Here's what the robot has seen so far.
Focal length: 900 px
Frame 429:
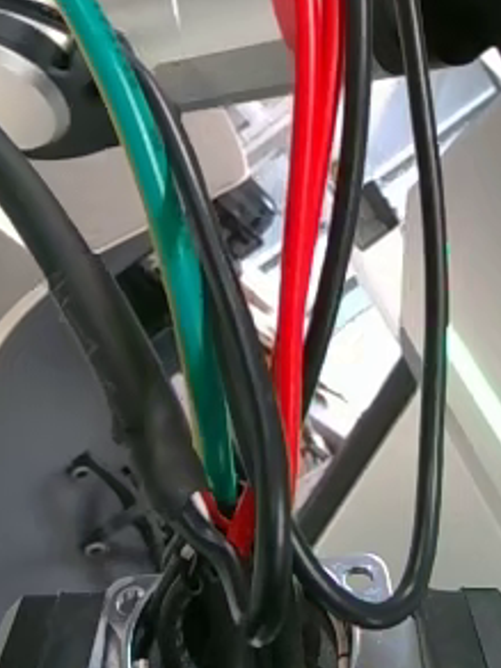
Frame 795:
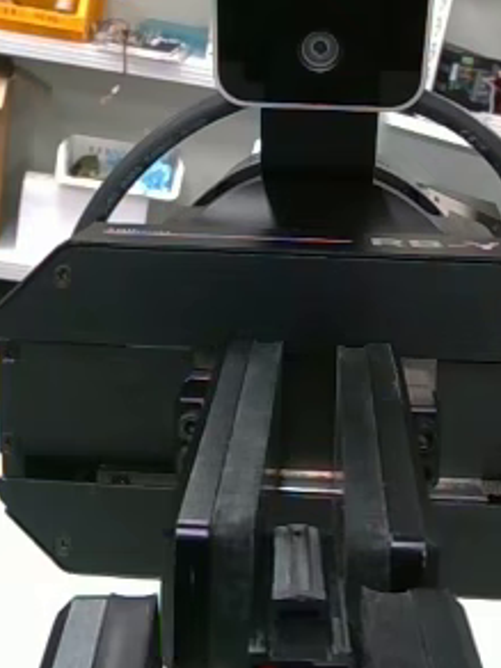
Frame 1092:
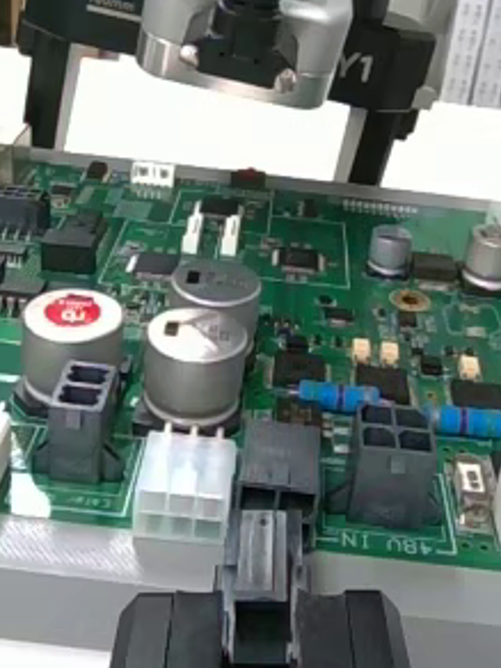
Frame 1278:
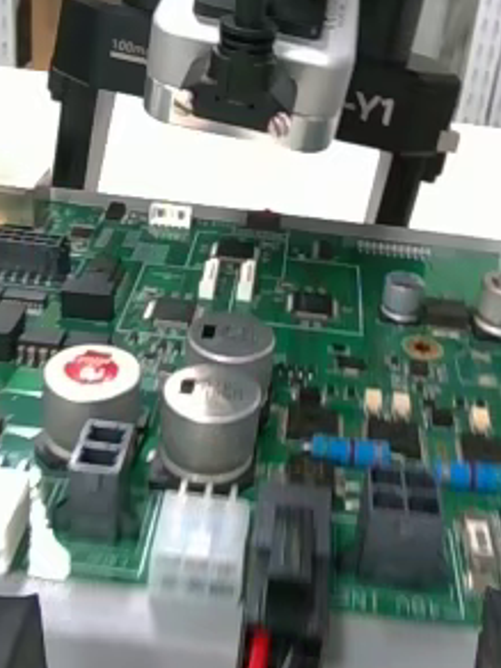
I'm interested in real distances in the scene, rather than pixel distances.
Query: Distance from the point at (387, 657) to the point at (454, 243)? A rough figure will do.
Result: 16 centimeters.
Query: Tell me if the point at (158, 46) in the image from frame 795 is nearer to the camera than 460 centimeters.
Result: Yes.
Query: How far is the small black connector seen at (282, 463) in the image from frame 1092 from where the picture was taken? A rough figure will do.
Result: 15 centimeters.
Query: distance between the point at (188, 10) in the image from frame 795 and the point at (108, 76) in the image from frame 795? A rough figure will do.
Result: 29 centimeters.
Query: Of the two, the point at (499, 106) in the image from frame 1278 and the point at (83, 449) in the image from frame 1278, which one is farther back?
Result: The point at (499, 106) in the image from frame 1278.
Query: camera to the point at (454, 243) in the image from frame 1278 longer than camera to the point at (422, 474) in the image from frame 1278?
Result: Yes.
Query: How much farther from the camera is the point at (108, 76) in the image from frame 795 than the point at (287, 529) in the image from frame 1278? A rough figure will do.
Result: 228 centimeters.
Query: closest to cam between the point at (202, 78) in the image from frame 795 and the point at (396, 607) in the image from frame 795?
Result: The point at (396, 607) in the image from frame 795.
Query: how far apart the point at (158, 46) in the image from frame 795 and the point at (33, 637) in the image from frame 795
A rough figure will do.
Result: 191 centimeters.
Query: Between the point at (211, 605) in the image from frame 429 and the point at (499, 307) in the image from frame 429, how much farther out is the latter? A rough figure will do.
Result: 11 centimeters.
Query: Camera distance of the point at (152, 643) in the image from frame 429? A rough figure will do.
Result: 10 centimeters.
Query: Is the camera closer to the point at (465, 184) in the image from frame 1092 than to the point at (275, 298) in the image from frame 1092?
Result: No.
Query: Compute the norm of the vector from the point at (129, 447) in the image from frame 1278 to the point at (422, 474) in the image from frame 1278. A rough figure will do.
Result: 5 centimeters.
